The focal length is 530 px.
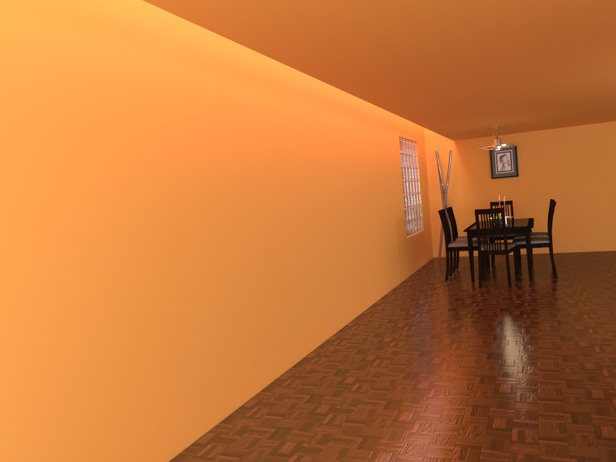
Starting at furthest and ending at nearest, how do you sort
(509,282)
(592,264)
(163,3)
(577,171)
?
1. (577,171)
2. (592,264)
3. (509,282)
4. (163,3)

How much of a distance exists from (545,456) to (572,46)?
199 centimetres

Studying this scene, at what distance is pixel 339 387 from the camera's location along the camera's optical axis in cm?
296

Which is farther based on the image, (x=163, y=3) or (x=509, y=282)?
(x=509, y=282)

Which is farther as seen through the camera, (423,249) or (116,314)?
(423,249)

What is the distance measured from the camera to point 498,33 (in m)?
2.38

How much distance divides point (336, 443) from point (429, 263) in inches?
217

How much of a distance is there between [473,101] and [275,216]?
2.03m

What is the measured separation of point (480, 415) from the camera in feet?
8.03

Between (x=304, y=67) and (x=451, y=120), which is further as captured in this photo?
(x=451, y=120)

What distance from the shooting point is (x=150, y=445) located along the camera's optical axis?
2171mm

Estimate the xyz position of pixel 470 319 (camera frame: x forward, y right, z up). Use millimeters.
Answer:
(4195, 1280, -698)

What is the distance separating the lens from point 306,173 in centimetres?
381

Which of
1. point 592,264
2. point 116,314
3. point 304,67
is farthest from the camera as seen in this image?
point 592,264

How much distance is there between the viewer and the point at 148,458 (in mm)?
2159

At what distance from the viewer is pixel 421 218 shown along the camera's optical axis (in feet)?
24.7

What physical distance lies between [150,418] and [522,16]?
2.22 metres

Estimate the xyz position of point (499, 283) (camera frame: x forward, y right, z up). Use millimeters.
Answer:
(5608, 2014, -547)

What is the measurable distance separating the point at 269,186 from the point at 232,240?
57cm

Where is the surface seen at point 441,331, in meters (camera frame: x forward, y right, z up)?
(3.92, 0.98, -0.74)

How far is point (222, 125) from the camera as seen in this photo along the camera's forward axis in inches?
111

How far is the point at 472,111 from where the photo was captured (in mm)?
4844

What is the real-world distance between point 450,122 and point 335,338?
9.07ft
